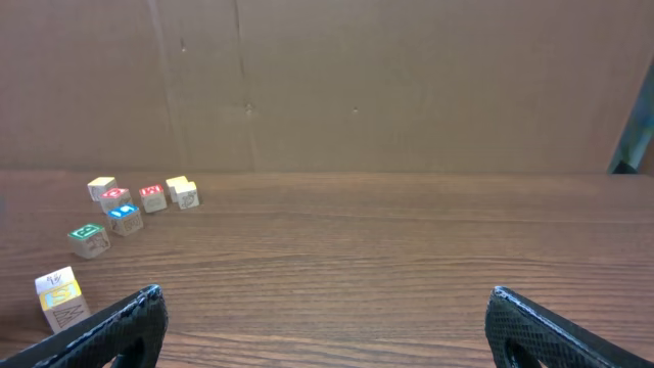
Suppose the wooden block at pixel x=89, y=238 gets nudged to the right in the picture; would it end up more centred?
yes
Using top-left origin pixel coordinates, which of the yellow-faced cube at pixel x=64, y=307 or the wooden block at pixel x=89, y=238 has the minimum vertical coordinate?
the wooden block
